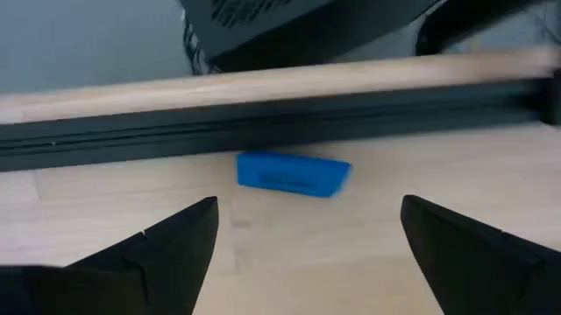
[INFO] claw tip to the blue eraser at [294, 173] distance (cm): 2.3
